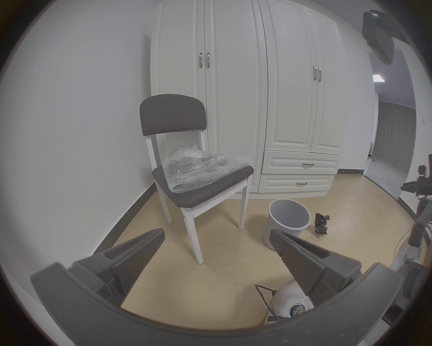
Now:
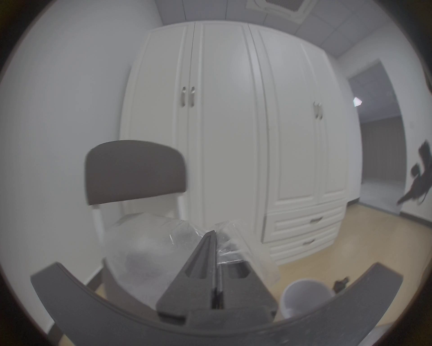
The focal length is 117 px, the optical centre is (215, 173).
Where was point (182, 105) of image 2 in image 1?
[200, 67]
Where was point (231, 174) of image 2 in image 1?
[239, 117]
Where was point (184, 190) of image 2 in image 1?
[205, 128]
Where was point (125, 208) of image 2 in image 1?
[159, 147]
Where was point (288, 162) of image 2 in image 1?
[284, 112]
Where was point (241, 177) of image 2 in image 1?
[246, 120]
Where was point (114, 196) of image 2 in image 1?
[161, 130]
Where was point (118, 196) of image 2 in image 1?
[164, 130]
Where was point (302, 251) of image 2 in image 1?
[295, 191]
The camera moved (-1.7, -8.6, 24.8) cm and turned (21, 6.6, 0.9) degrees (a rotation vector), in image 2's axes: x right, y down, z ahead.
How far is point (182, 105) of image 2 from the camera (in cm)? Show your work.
Match in image 1: (200, 67)
Lens distortion: too large to triangulate
Depth by eye ≈ 51.3 cm
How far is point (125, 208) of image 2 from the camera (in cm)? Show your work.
Match in image 1: (159, 147)
Lens distortion: too large to triangulate
Depth by eye ≈ 54.1 cm
